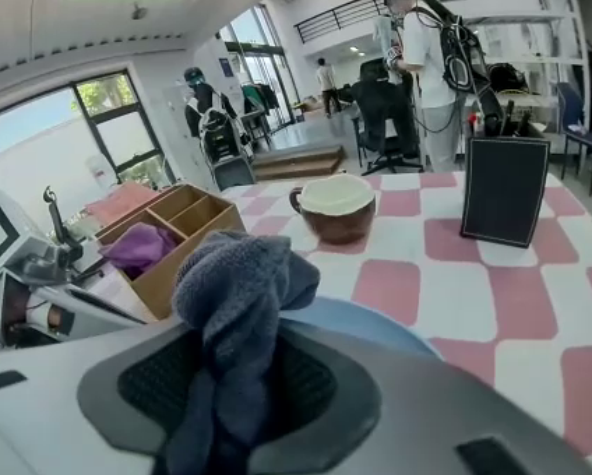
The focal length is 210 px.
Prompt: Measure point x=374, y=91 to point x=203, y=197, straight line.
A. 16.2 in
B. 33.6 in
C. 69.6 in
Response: C. 69.6 in

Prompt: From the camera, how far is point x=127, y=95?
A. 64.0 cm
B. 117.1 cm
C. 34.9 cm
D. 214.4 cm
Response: D. 214.4 cm

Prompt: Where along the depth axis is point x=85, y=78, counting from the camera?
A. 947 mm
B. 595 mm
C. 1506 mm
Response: C. 1506 mm

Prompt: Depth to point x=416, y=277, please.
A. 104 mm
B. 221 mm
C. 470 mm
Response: B. 221 mm

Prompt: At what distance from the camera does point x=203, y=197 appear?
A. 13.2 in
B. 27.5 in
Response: A. 13.2 in

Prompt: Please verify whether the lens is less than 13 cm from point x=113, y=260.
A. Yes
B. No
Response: B. No

